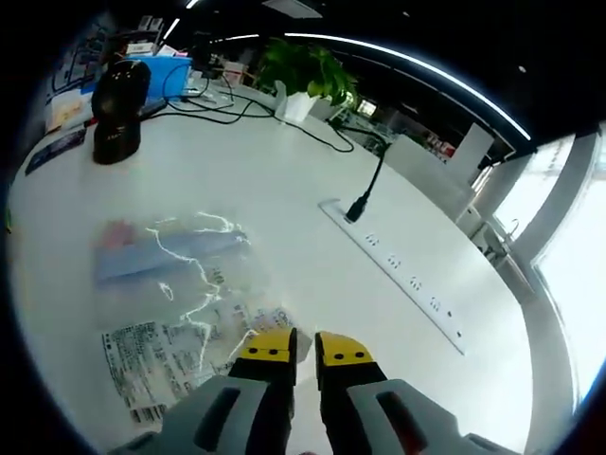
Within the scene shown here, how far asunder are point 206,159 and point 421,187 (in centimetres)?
80.5

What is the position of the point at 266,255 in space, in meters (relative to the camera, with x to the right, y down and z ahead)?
(-0.041, 0.019, 0.171)

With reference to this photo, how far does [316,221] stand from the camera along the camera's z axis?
0.242 meters

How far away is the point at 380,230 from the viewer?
0.295 metres

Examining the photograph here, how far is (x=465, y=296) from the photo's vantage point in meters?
0.274

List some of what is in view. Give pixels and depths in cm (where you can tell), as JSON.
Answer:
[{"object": "white table", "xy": [398, 313], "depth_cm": 18.5}, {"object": "potted plant", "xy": [303, 68], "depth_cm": 46.1}, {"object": "black scanner", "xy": [118, 109]}, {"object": "power strip", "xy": [398, 265], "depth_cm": 24.7}, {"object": "clear plastic packet", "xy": [175, 275]}]

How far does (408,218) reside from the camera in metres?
0.393

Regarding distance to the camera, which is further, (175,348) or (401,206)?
(401,206)

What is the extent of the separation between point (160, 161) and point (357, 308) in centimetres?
29.2

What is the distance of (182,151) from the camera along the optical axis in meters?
0.231

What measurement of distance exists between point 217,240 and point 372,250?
7.12 inches

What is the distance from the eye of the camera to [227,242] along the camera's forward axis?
163 mm

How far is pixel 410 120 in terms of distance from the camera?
156.70 inches

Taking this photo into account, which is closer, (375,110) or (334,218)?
(334,218)

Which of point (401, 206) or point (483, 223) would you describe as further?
point (483, 223)

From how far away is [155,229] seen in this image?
0.133 m

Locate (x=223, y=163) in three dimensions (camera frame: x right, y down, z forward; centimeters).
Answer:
(-12.7, -9.8, 25.1)
